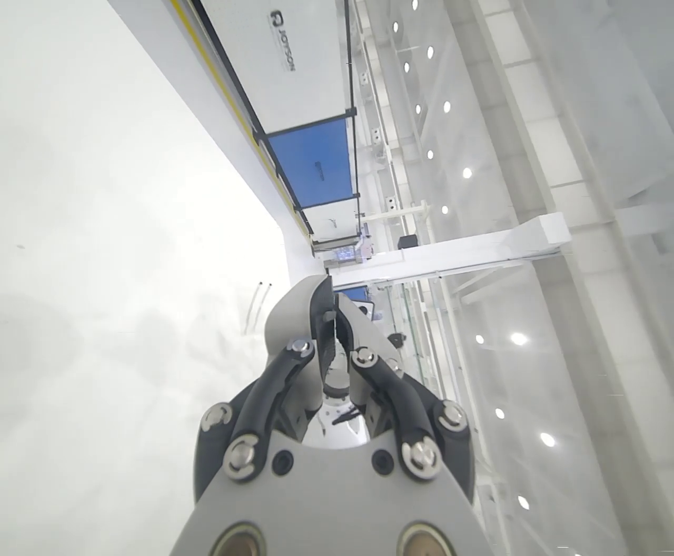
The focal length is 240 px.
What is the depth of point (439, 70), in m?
3.770
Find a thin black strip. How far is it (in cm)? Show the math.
Pixel: (349, 112)
Edge pixels: (268, 137), (355, 111)
Apparent span = √((355 - 268)² + (137 - 111)²) = 91 px
Actual span ≈ 83.4 cm
Distance = focal length × actual span / apparent span = 240 × 83.4 / 91 = 220.0 cm
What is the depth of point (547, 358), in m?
2.801
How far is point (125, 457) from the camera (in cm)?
19.2
